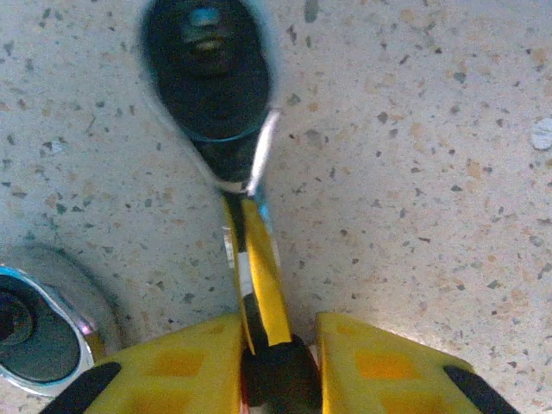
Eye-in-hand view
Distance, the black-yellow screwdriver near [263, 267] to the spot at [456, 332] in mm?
61
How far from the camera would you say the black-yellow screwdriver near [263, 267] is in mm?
75
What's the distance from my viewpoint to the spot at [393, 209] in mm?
85
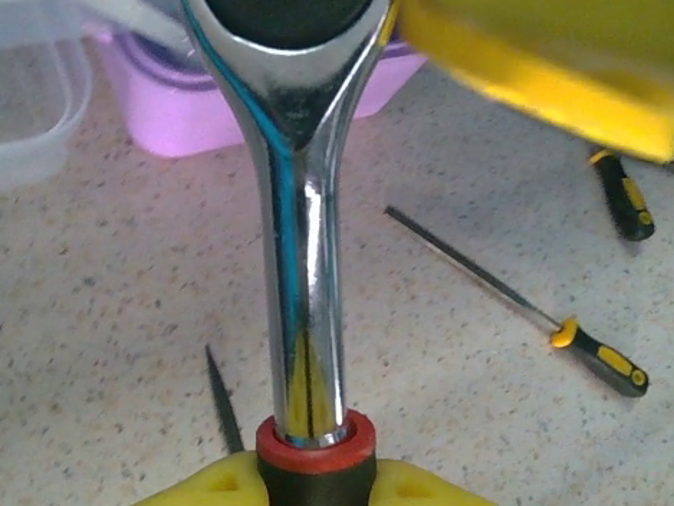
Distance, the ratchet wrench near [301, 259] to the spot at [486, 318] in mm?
242
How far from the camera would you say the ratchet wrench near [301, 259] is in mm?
71
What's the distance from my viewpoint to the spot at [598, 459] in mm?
296
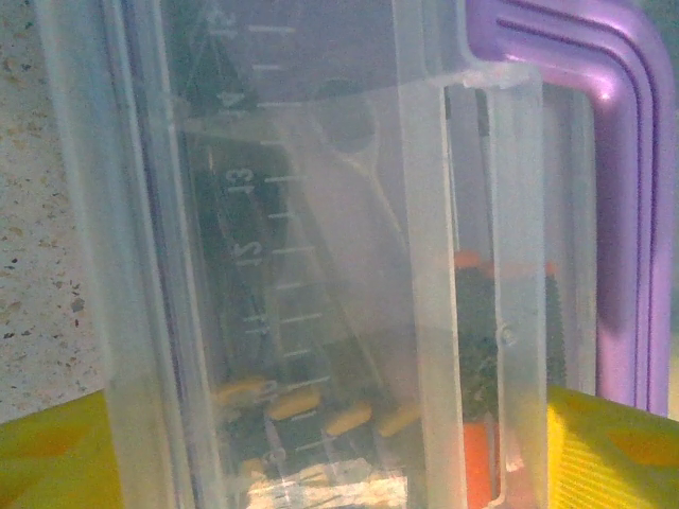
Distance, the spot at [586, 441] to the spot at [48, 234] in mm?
170
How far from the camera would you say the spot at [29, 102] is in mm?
142
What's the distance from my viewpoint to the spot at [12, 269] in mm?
142
